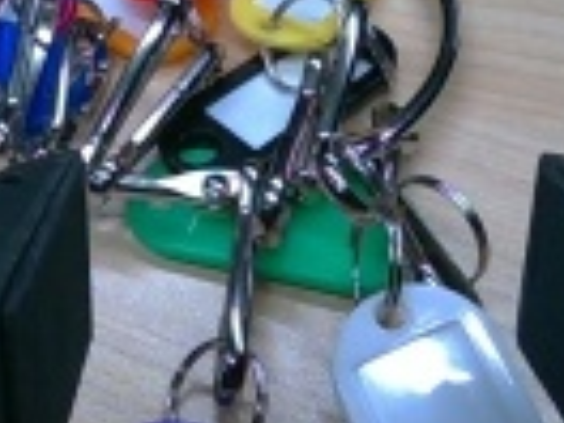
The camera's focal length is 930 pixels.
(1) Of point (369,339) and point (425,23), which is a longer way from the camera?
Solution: point (425,23)
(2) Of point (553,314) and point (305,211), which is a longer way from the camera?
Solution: point (305,211)
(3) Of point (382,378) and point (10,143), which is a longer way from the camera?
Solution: point (10,143)
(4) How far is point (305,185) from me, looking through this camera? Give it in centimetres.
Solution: 14.4
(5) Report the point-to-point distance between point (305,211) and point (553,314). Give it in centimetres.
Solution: 5.5
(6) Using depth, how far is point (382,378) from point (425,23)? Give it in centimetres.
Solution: 8.0
